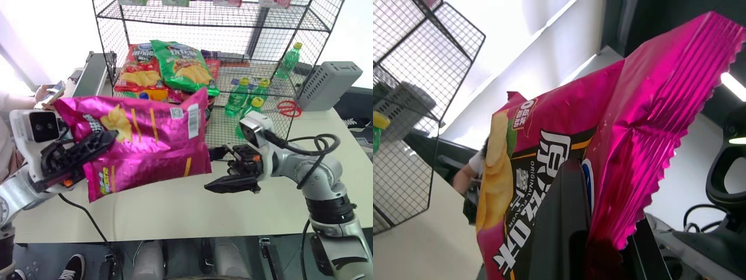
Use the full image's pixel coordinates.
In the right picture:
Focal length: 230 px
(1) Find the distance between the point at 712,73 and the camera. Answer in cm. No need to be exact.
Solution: Around 6 centimetres.
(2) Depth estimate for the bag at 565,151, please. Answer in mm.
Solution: Somewhere near 106 millimetres.
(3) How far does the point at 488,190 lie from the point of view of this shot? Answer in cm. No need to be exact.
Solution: Estimated at 16 centimetres.
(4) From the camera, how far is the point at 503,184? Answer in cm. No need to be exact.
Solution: The camera is 14 centimetres from the point at 503,184.
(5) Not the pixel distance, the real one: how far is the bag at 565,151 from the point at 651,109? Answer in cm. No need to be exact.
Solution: Just about 5 centimetres.
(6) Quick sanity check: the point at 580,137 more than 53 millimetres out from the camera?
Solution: Yes
